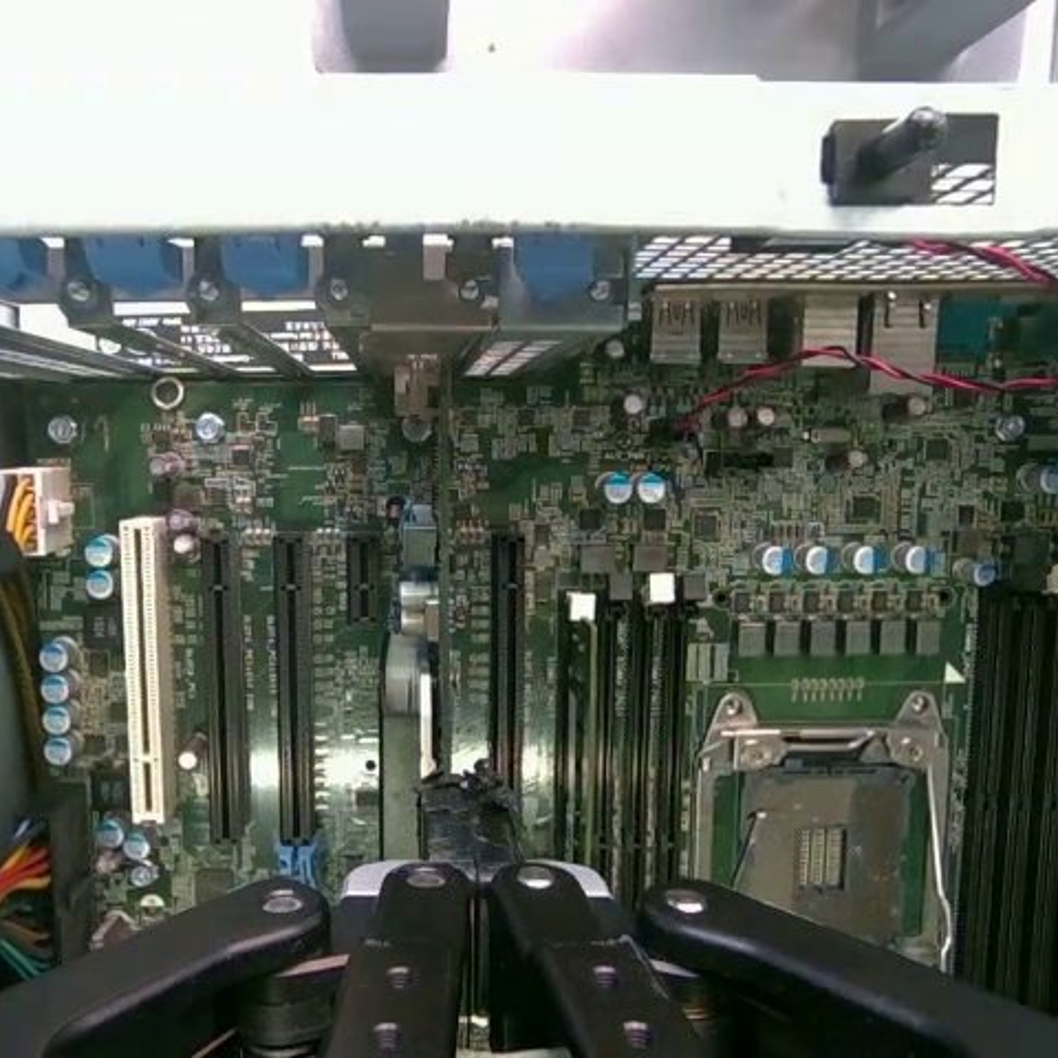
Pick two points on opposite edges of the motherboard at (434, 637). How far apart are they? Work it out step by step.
Real span ≈ 27.4 cm
Edge pixels: (42, 637), (979, 637)
Span in pixels = 979 - 42 = 937 px
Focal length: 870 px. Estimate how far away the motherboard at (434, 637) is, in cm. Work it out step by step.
Distance = focal length · real span / span in pixels = 870 · 27.4 / 937 = 25.4 cm
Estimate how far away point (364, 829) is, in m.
0.26
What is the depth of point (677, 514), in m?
0.25
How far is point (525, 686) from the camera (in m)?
0.25
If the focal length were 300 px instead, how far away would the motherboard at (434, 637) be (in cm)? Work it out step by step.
Distance = focal length · real span / span in pixels = 300 · 27.4 / 937 = 8.8 cm
